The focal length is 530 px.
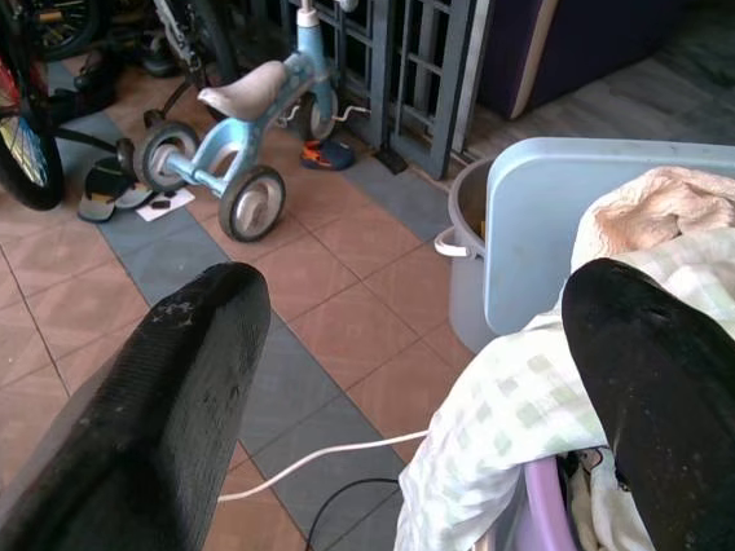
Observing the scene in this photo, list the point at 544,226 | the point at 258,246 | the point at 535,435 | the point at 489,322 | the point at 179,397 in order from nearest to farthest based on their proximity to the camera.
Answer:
the point at 179,397 → the point at 535,435 → the point at 544,226 → the point at 489,322 → the point at 258,246

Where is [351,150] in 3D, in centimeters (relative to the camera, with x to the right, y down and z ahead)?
(-3.9, -31.4, 129.2)

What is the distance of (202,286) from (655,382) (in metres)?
0.067

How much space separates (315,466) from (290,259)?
0.437 meters

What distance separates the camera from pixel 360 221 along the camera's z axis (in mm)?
1182

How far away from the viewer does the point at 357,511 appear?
2.666ft

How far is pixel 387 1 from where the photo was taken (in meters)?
1.082

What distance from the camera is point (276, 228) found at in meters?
1.165

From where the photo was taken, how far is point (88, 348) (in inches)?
38.23

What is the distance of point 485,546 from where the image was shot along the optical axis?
332 mm

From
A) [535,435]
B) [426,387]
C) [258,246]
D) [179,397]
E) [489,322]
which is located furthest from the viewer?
[258,246]

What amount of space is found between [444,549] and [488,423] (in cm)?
12.3

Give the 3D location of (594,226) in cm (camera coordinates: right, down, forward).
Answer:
(14.5, -3.1, 32.2)

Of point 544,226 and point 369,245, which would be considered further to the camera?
point 369,245

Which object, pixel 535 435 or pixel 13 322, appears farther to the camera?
pixel 13 322

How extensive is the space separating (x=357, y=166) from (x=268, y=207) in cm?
30.4

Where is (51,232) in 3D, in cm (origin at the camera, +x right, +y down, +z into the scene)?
(-68.7, -9.5, 114.2)

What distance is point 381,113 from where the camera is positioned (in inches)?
49.32

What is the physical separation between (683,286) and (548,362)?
8.2 cm

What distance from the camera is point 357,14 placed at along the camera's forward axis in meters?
1.218

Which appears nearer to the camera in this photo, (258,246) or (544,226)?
(544,226)

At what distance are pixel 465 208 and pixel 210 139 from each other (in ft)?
2.003

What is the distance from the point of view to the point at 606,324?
0.274ft
